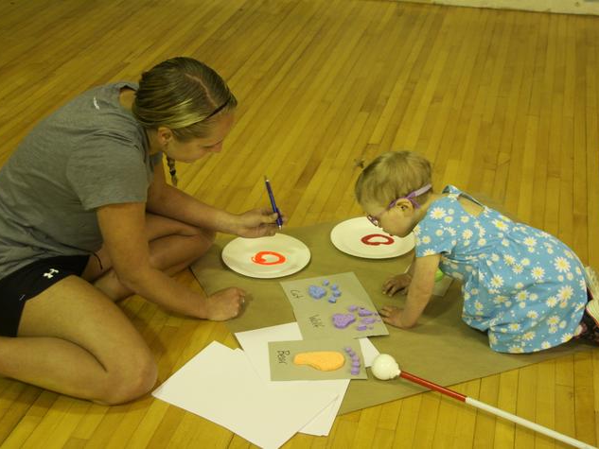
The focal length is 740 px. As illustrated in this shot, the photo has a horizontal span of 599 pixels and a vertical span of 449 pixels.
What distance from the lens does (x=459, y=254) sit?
5.65 ft

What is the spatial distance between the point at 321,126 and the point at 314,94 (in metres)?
0.32

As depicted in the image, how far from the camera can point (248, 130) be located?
2.87m

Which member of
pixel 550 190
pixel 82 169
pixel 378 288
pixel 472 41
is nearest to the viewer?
pixel 82 169

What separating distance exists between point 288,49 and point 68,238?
7.10 ft

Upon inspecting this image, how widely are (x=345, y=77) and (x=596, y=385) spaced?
78.3 inches

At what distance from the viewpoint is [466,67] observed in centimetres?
344

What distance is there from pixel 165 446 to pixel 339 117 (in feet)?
5.69

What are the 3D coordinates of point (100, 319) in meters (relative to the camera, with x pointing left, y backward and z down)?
(0.44, -1.66, 0.21)

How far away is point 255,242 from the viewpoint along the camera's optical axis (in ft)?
7.19

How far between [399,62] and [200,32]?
1.08 m

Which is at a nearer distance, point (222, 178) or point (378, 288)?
point (378, 288)

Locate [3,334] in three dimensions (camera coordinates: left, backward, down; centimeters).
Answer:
(71, -177, 26)

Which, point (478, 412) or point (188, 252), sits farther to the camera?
point (188, 252)

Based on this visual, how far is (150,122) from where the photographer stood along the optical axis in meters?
1.58

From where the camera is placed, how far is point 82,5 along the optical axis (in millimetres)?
4194

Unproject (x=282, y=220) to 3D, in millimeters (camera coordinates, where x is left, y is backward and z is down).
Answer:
(46, -2011, -10)

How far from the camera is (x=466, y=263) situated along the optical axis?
173cm

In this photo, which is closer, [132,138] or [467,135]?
[132,138]

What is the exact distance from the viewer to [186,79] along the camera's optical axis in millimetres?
1543

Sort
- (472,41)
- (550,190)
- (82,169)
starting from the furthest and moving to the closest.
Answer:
(472,41) > (550,190) > (82,169)

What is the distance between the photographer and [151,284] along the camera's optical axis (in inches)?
67.6

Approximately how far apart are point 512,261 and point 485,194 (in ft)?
2.56
